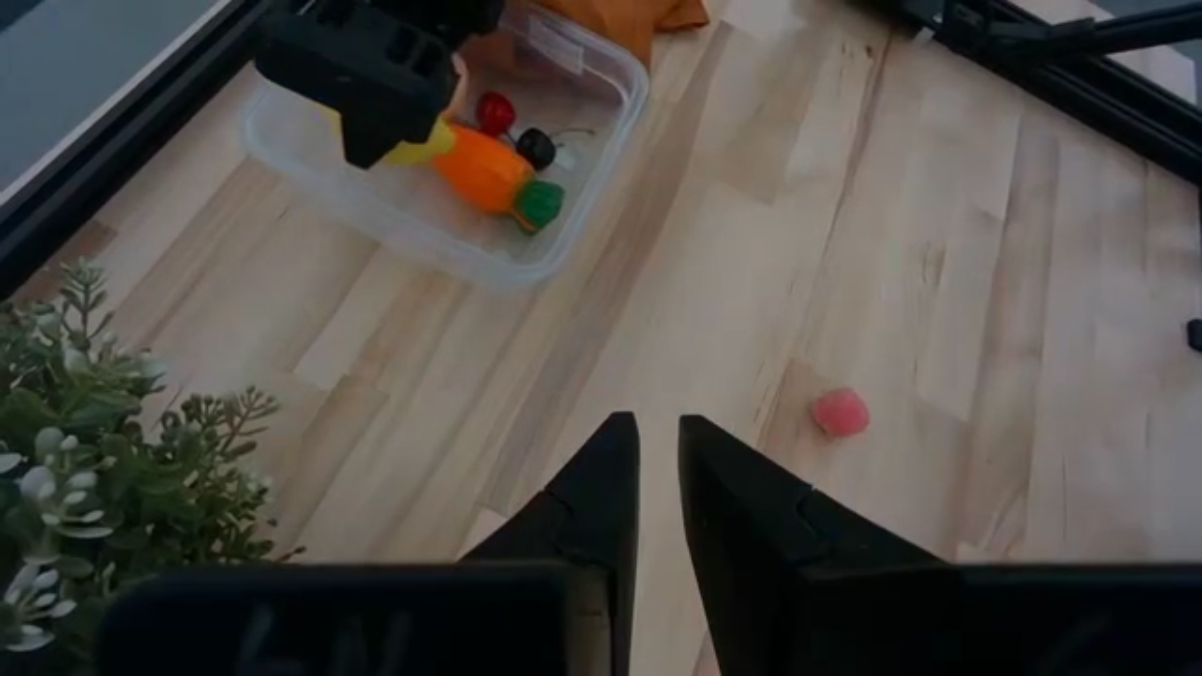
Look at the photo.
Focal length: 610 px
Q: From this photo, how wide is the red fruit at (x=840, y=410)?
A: 2.9 cm.
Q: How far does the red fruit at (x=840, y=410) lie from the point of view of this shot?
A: 37.0 cm.
